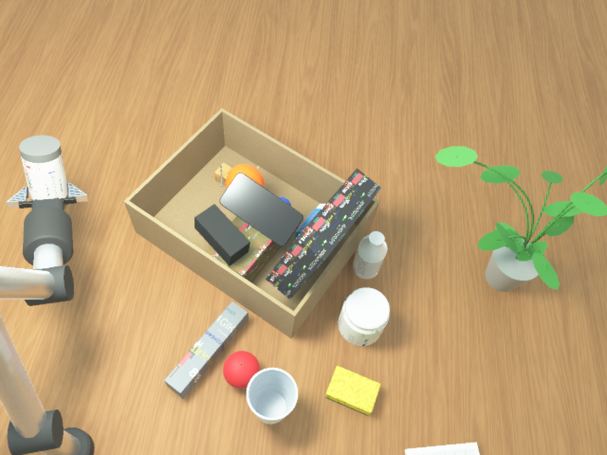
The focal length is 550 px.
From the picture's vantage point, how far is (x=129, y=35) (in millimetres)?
1457

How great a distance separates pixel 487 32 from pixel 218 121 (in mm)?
857

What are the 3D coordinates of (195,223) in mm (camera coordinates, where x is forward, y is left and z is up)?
(1060, 207, 8)

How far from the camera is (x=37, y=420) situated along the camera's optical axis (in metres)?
0.751

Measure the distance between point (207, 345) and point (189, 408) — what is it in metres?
0.114

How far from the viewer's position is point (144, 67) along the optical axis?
140.3 cm

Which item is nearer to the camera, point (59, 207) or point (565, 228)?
point (59, 207)

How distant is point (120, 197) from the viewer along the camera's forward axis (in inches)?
47.42

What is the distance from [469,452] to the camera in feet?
3.189

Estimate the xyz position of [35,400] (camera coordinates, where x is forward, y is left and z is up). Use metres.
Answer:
(0.742, 0.360, -0.232)

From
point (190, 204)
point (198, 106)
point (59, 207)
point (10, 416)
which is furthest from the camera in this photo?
point (198, 106)

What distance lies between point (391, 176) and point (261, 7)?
0.652 meters

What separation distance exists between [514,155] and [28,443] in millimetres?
1164

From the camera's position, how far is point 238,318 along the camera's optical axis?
1040mm

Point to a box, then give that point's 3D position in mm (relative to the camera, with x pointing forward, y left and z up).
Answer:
(322, 233), at (913, -32, -10)

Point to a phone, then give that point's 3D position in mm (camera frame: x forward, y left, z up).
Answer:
[261, 209], at (1083, 83, 36)

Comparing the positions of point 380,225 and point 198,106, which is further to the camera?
point 198,106

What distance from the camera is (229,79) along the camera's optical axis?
1404 millimetres

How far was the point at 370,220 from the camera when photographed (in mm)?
1129
